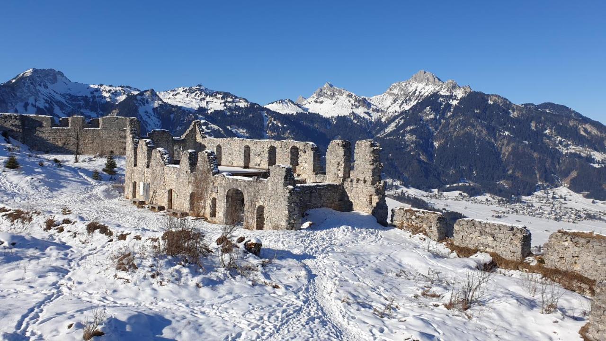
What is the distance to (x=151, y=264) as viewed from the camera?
11531 mm

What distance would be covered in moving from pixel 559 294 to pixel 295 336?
28.8ft

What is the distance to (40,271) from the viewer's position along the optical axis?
11.0 meters

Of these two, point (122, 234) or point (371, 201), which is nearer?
point (122, 234)

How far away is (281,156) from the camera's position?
94.3 ft

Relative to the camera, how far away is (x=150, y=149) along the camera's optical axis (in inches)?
1131

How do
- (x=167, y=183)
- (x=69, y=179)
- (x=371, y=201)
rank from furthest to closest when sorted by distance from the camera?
(x=69, y=179) → (x=167, y=183) → (x=371, y=201)

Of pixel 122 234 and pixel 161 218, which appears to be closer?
pixel 122 234

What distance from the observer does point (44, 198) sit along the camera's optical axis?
26.1m

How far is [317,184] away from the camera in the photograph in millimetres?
21656

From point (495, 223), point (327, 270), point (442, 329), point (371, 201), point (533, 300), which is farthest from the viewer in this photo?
point (371, 201)

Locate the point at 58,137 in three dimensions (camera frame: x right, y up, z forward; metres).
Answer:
(-26.24, 3.54, 40.09)

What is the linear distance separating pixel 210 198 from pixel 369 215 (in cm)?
961

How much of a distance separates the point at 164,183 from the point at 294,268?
54.3ft

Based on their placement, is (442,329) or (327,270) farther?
(327,270)

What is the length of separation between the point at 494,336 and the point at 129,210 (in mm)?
22997

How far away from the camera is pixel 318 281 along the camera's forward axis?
495 inches

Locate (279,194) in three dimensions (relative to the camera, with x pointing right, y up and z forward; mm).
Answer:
(-1201, -1225, 19109)

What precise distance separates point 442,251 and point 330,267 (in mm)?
6831

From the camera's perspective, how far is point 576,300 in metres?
11.3

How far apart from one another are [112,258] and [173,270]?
8.45ft

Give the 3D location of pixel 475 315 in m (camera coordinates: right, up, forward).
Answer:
(4.83, -4.05, 10.45)

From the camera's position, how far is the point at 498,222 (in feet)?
52.8
